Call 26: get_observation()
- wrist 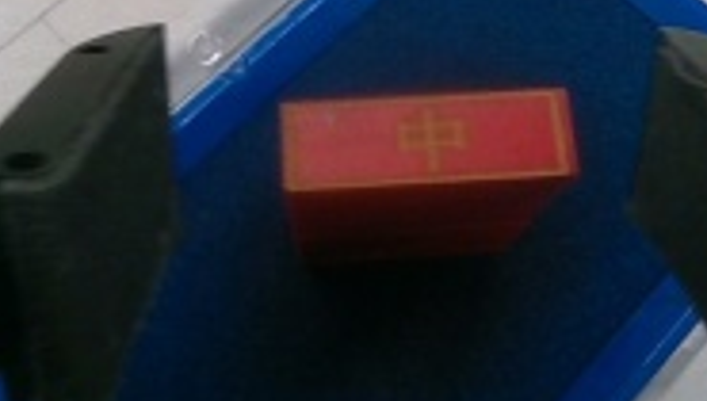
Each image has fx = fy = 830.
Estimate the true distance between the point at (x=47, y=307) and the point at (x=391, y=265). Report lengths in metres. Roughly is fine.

0.07 metres.

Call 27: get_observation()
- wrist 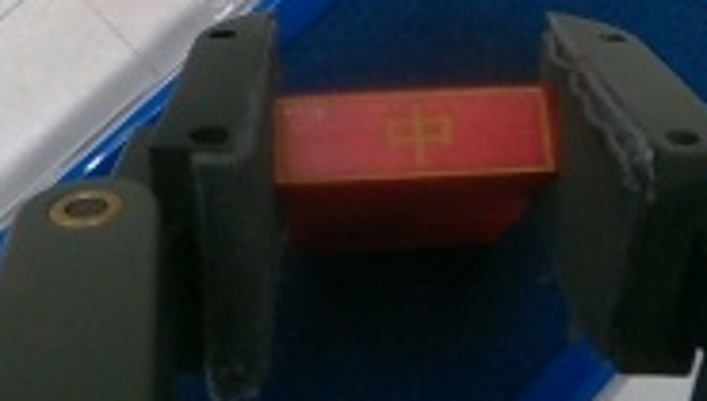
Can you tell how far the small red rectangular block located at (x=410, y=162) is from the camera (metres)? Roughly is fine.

0.10 metres.

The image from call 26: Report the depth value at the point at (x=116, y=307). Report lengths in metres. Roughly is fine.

0.08 metres.

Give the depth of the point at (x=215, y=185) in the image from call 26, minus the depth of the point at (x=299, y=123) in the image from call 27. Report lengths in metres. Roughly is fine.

0.03 metres.

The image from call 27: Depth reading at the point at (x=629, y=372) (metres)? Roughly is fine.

0.09 metres.

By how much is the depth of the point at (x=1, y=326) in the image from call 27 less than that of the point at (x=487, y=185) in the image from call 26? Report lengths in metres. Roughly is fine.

0.03 metres.

